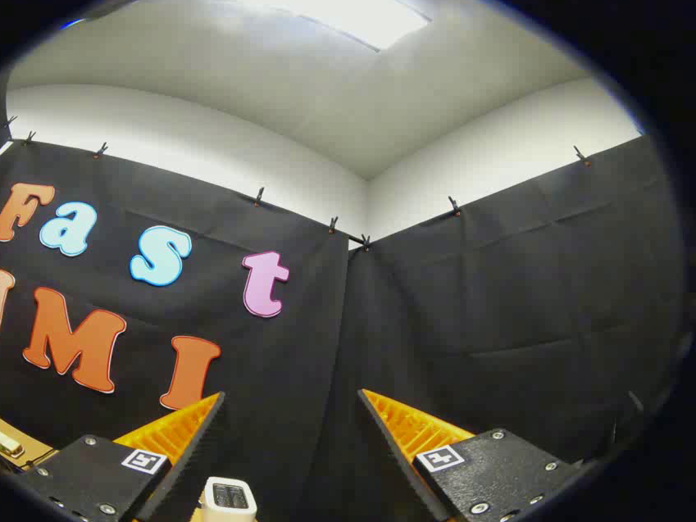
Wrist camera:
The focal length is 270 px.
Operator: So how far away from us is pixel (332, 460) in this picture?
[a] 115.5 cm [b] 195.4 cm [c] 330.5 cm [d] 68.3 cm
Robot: [d]
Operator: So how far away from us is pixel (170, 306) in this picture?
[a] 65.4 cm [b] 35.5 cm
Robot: [a]
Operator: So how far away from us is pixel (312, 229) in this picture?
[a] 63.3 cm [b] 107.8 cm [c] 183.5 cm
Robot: [b]
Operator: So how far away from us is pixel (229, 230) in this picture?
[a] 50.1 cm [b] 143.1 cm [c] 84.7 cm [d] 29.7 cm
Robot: [c]
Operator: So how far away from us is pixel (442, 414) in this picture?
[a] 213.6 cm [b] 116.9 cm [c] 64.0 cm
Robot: [c]
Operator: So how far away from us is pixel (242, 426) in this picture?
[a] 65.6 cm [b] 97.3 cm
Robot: [a]
